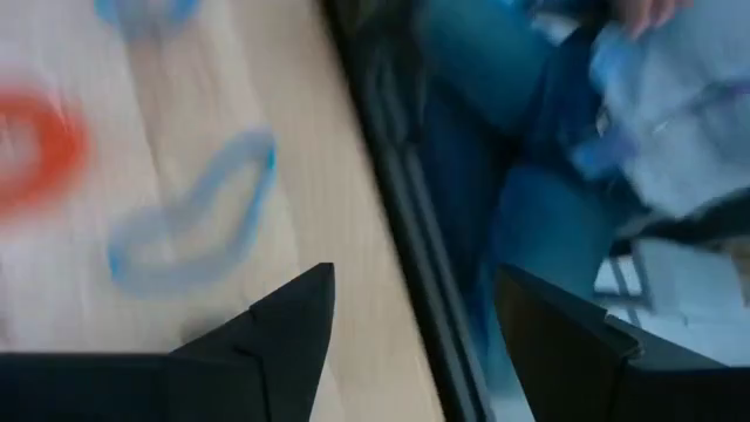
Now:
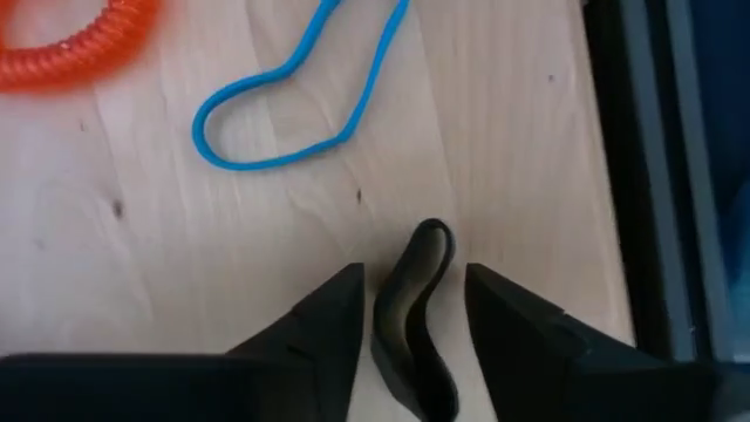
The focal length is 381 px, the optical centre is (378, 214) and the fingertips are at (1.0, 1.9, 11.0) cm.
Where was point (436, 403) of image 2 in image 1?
out of view
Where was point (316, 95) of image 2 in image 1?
[209, 228]
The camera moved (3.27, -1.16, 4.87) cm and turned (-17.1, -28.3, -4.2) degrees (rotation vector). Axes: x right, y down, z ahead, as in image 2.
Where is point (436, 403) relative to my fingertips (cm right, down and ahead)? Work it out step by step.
Match in image 1: out of view, so can't triangulate
Depth ≈ 11.2 cm
Right of the camera = (x - centre x) * depth / focal length = (436 - 378) * 11.2 / 381 = 1.7 cm
Down from the camera = (y - centre y) * depth / focal length = (403 - 214) * 11.2 / 381 = 5.6 cm
Offset = (right, down, depth) - fingertips = (1.7, 5.6, 11.2) - (1.0, 1.9, 11.0) = (0.7, 3.7, 0.2) cm
Between the fingers? no
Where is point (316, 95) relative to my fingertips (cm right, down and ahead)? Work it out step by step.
Match in image 1: (209, 228)
Lens distortion: small
With the camera's turn undone = (209, 228) rotated by (17.1, 28.3, 4.2) degrees = (410, 108)
Shift in x = 410 - 316 = 94 px
Pixels from centre = 410 - 378 = 32 px
Depth = (focal length * move right - pixels from centre * move ahead) / shift = (381 * 3.27 - 32 * 4.87) / 94 = (1245.87 - 155.84) / 94 = 1090.03 / 94 = 11.6 cm
Right of the camera = (x - centre x) * depth / focal length = (316 - 378) * 11.6 / 381 = -1.9 cm
Down from the camera = (y - centre y) * depth / focal length = (95 - 214) * 11.6 / 381 = -3.6 cm
Offset = (right, down, depth) - fingertips = (-1.9, -3.6, 11.6) - (1.0, 1.9, 11.0) = (-2.9, -5.5, 0.6) cm
Between the fingers? no
